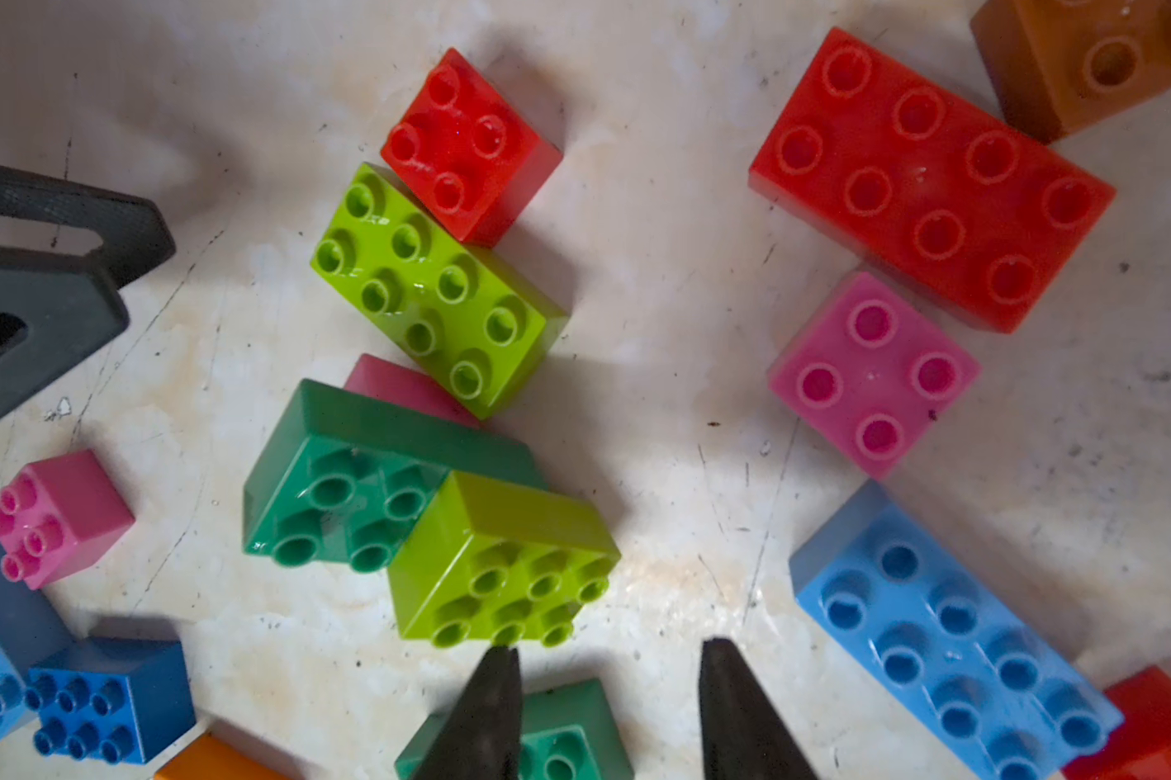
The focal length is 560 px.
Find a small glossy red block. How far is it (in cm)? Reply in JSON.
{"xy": [941, 192], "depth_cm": 11.5}
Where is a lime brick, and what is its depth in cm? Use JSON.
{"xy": [446, 299], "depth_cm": 14.0}
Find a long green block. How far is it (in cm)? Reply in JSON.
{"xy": [358, 457], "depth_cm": 12.0}
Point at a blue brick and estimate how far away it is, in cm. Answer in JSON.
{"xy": [941, 643], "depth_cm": 12.6}
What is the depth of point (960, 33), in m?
0.127
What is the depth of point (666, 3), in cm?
14.2
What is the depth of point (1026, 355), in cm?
13.1
